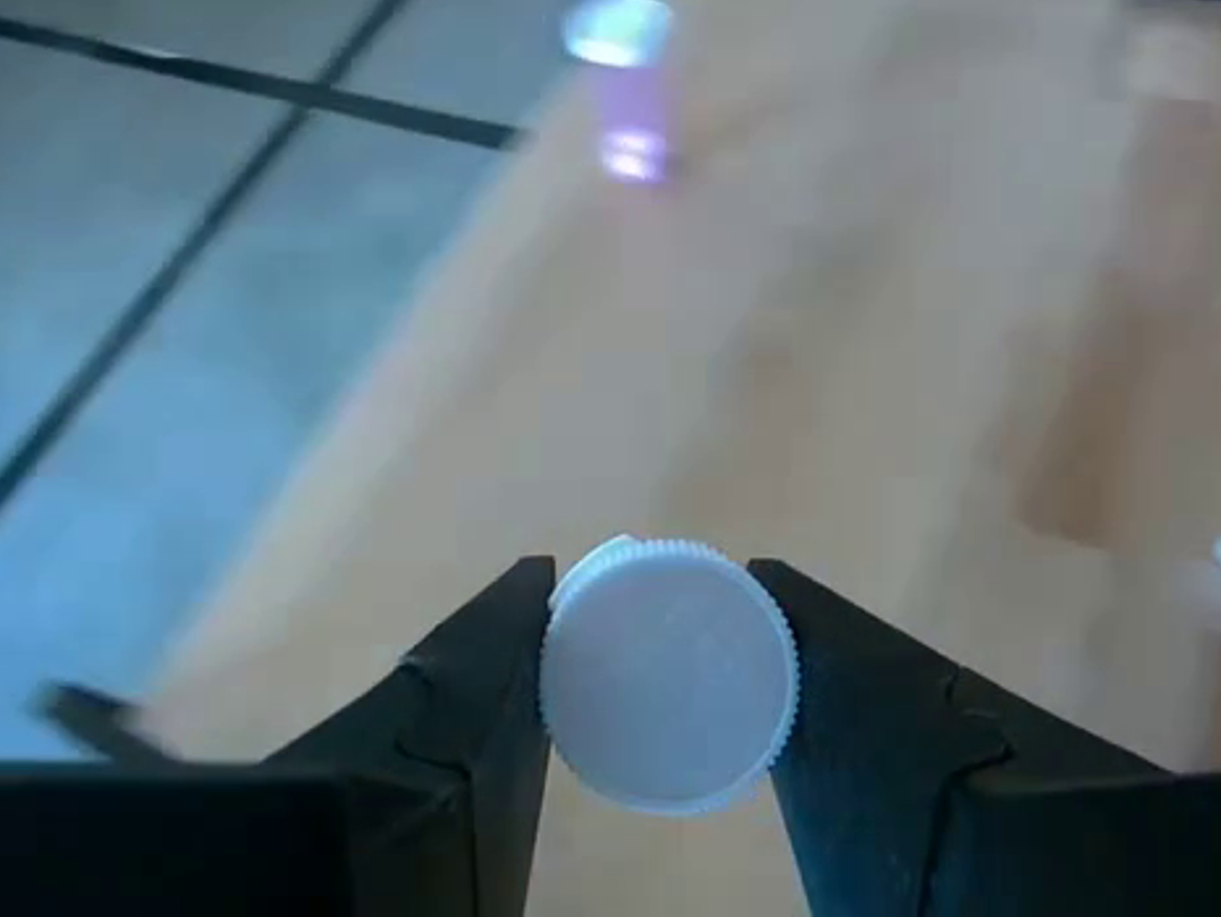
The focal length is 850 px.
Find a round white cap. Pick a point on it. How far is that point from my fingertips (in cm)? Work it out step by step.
Where the fingertips would meet: at (665, 601), depth ≈ 11.0 cm
Round white cap: at (672, 651), depth ≈ 8.6 cm
Forward = object depth - fingertip depth = 8.6 - 11.0 = -2.4 cm
Right of the fingertips ≈ -0.2 cm
Down from the fingertips ≈ 0.1 cm
Distance = √(forward² + right² + down²) = √((-2.4)² + (-0.2)² + 0.1²) = 2.4 cm
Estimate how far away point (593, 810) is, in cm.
21.7
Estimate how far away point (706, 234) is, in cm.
29.4
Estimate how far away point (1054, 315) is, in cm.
42.1
